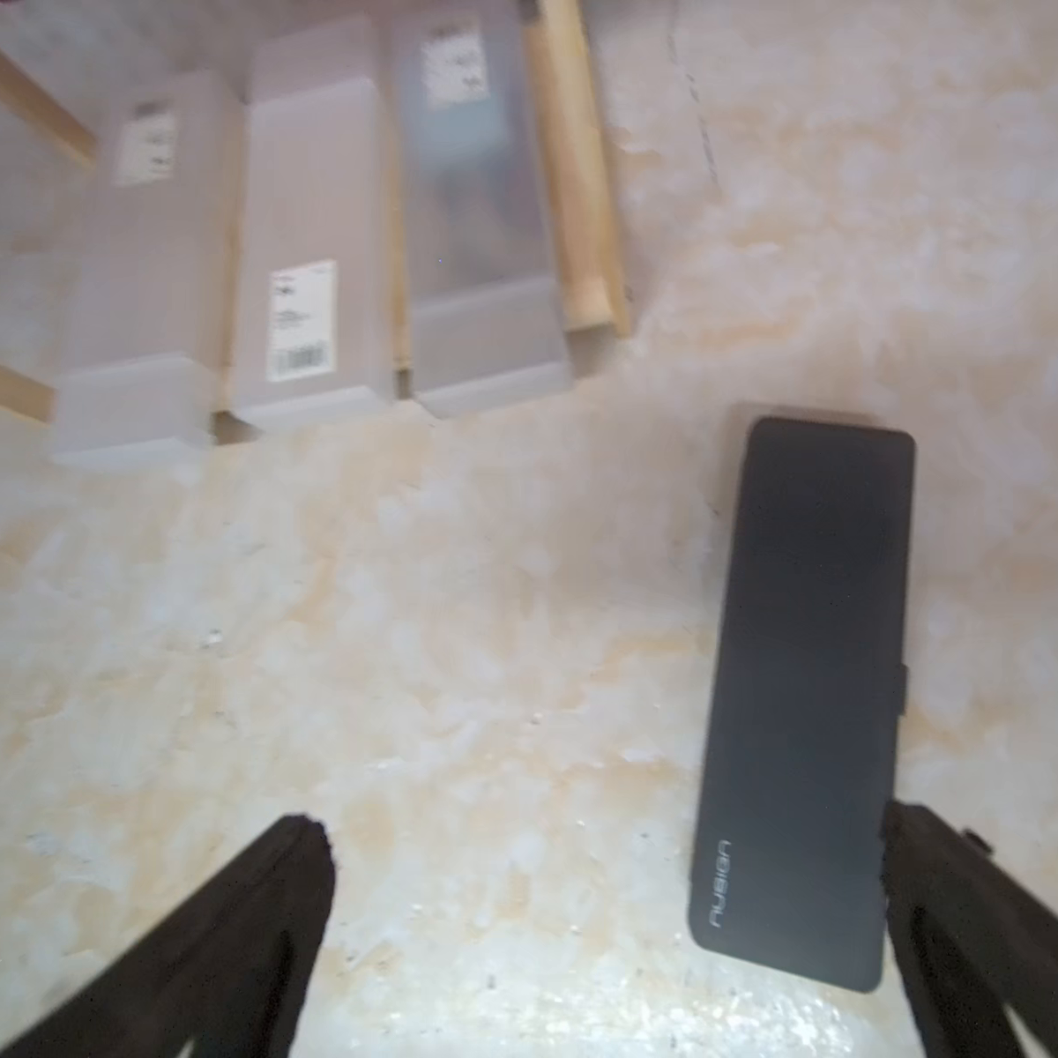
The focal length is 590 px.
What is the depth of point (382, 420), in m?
0.324
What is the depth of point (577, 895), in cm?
24.9
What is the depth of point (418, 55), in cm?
31.6
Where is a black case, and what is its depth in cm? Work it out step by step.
Location: (810, 677)
Endpoints: (713, 695), (901, 711)
Size in the image = √((901 - 713)² + (711 - 695)²) = 189 px
Physical size ≈ 7.0 cm
Distance from the camera = focal length · physical size / size in the image = 590 · 7.0 / 189 = 21.9 cm
